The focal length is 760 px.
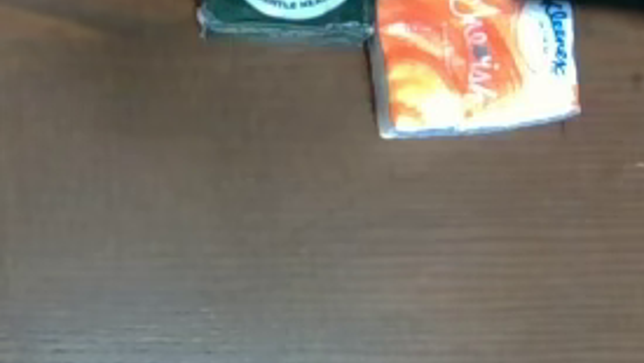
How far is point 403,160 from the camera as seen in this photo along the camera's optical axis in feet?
0.998

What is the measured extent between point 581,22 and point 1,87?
230 mm

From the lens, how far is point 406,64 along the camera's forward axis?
27.7 cm

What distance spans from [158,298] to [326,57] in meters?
0.114

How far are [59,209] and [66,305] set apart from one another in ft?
0.119

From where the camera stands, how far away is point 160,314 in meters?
0.287

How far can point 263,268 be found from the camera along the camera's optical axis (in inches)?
11.58

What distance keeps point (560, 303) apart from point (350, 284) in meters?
0.088

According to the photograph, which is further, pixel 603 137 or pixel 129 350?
pixel 603 137

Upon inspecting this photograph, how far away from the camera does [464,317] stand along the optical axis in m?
0.306

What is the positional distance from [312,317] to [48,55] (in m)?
0.142

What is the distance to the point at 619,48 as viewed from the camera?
1.051ft

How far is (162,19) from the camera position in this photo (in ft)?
0.955

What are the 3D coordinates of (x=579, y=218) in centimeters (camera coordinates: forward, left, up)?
(31.5, -10.5, -1.6)

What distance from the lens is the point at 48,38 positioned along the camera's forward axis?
11.18 inches

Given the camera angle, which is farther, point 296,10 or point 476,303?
point 476,303

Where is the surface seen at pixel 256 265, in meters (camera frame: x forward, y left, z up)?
(0.294, 0.026, -0.033)

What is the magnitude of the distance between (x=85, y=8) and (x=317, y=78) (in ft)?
0.300

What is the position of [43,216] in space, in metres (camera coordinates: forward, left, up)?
(0.281, 0.105, -0.013)

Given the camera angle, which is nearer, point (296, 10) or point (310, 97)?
point (296, 10)

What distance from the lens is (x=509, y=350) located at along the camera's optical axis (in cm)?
30.9
